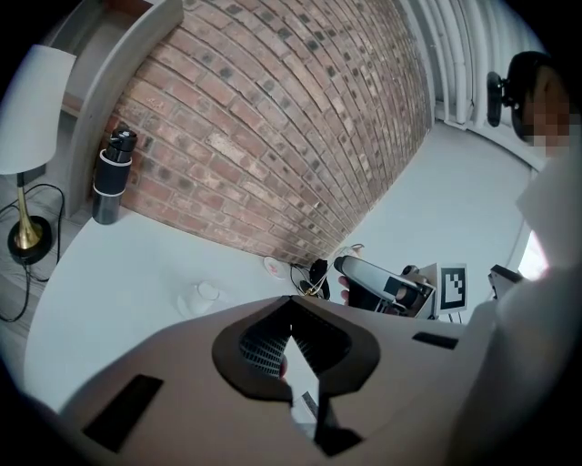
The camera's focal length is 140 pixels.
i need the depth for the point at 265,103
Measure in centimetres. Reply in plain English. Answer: The distance between the lens and the point at 265,103 is 33.3 centimetres.
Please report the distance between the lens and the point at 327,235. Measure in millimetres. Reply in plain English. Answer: The depth of the point at 327,235 is 927 millimetres.
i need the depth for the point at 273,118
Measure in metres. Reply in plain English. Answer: The point at 273,118 appears at a camera distance of 0.373 metres.
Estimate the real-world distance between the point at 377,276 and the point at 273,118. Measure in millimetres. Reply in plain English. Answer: As the crow flies, the point at 377,276 to the point at 273,118 is 502 millimetres.
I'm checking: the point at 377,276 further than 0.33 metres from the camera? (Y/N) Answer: N
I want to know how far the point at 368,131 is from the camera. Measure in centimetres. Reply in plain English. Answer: The range from the camera to the point at 368,131 is 55.3 centimetres.
